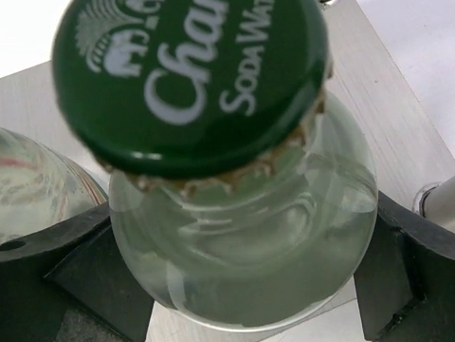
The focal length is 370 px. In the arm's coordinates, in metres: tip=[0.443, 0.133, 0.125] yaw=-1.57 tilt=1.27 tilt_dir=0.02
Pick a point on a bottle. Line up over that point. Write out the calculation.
Bottle: pixel (192, 66)
Where the gripper would land: (258, 180)
Gap right in the image ≈ 0.000 m
Gap up in the image ≈ -0.006 m (measured in the arm's xy plane; from this camera angle, the point appears above the landing spot)
Image right, in the arm's axes = (cos(yaw), sin(yaw)) = (cos(-1.57), sin(-1.57)) = (0.001, -1.000)
Image up, in the arm's axes = (-sin(yaw), cos(yaw)) = (1.000, 0.001)
Move = gap right × image right + gap up × image up = 0.000 × (0.001, -1.000) + (-0.006) × (1.000, 0.001) = (-0.006, 0.000) m
New position = tip + move = (0.443, 0.133) + (-0.006, 0.000) = (0.437, 0.133) m
Distance to move = √((-0.006)² + 0.000²) = 0.006 m
Already lined up (within 0.02 m)? 0.006 < 0.02, so yes
